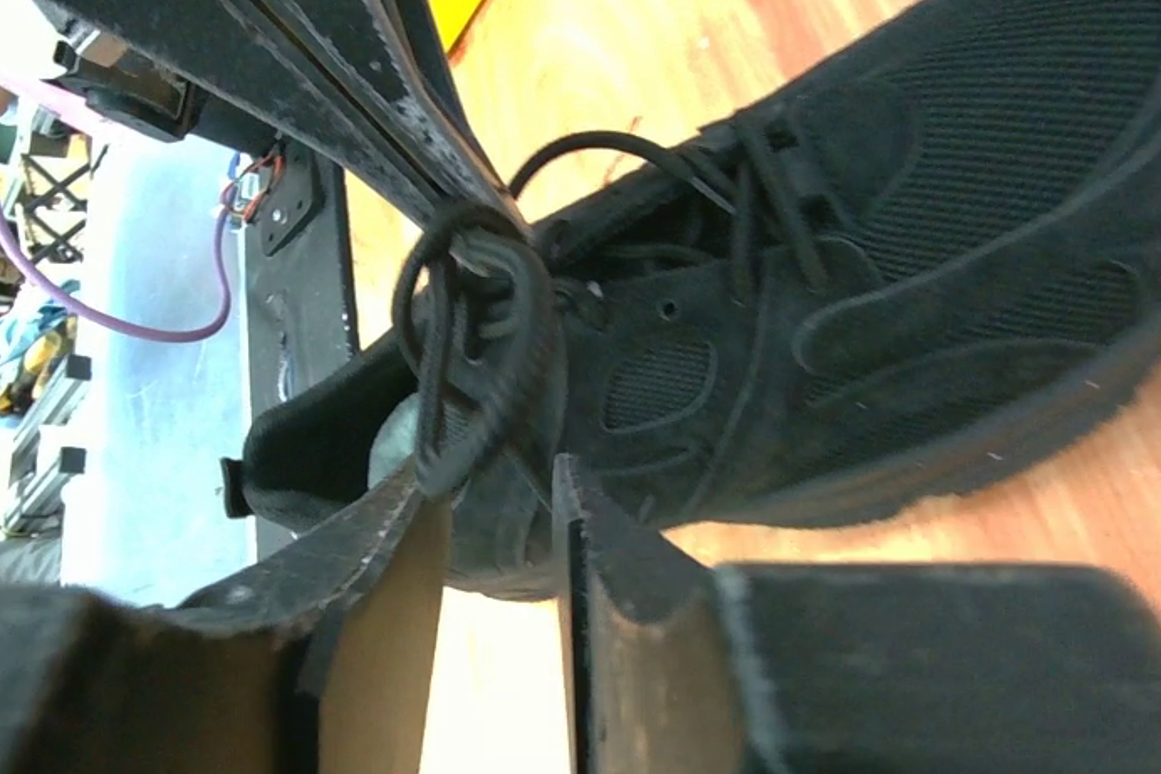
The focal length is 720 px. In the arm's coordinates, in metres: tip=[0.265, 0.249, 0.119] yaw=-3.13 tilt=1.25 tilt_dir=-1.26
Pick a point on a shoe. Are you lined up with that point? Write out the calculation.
Shoe: pixel (883, 286)
Spot straight below the gripper: (744, 496)
Gap right in the picture ≈ 0.066 m
Gap up in the picture ≈ 0.032 m
Picture right, in the arm's axes = (cos(yaw), sin(yaw)) = (cos(-3.13), sin(-3.13)) = (-1.000, -0.012)
Picture up, in the arm's axes = (-sin(yaw), cos(yaw)) = (0.012, -1.000)
Move = gap right × picture right + gap up × picture up = 0.066 × (-1.000, -0.012) + 0.032 × (0.012, -1.000) = (-0.066, -0.033) m
Goal = tip + move = (0.265, 0.249) + (-0.066, -0.033) = (0.199, 0.216) m
Distance to move = √((-0.066)² + (-0.033)²) = 0.074 m
Lined up (within 0.02 m)? 0.074 ≥ 0.02, so no
